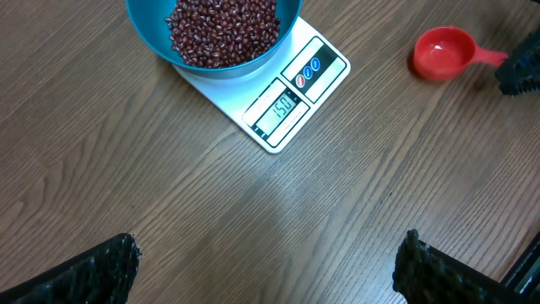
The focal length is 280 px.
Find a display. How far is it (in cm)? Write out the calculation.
Location: (280, 109)
Opposite edges: (262, 130), (290, 98)
Span in pixels = sqrt((290 - 262)^2 + (130 - 98)^2) = 43 px
Physical span: about 5.2 cm
Distance = focal length * physical span / span in pixels = 280 * 5.2 / 43 = 33.9 cm
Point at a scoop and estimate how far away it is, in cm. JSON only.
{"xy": [447, 49], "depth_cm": 35.1}
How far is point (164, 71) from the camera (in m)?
0.351
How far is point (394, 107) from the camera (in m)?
0.352
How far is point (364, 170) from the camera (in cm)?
34.1
